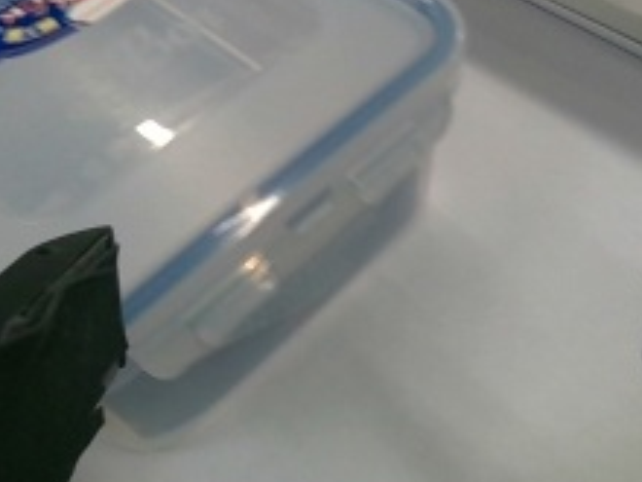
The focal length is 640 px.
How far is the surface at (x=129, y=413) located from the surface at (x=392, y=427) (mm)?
69 millimetres
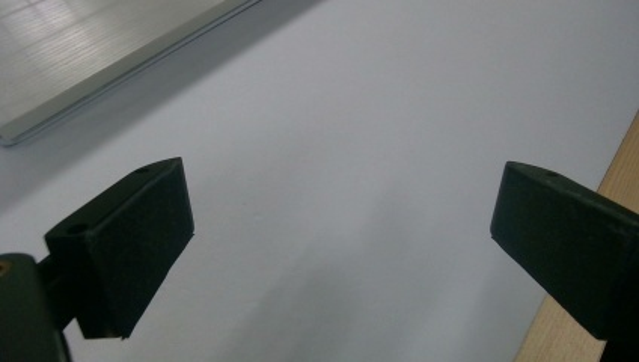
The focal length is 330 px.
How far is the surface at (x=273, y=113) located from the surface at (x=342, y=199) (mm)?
74 millimetres
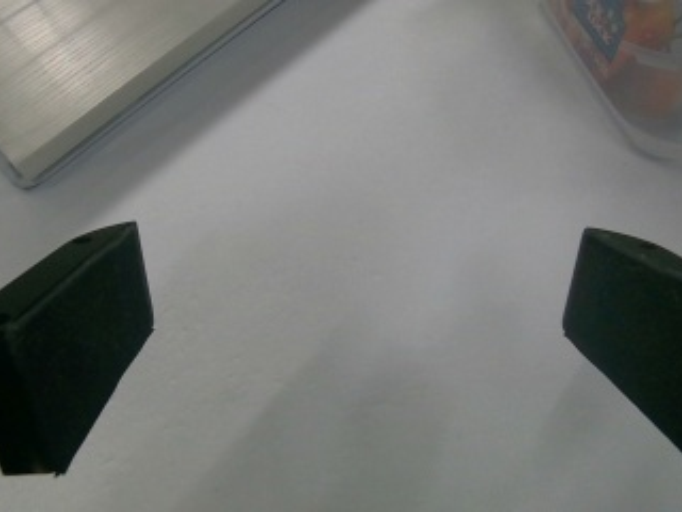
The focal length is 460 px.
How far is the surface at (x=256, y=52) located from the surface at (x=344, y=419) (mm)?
178 millimetres
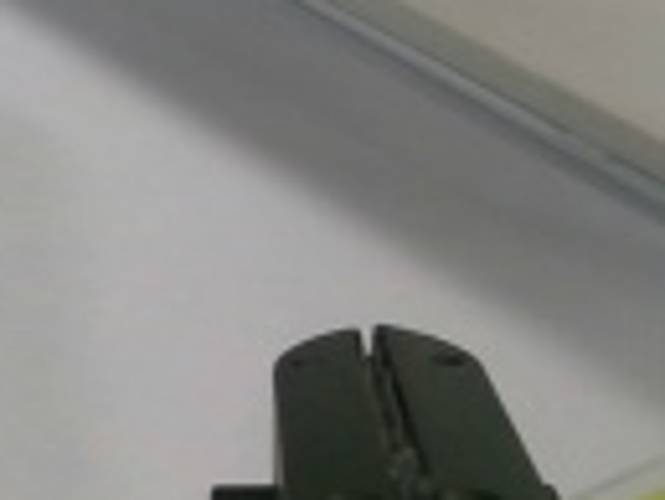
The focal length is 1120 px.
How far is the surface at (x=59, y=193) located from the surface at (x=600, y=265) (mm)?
108 millimetres
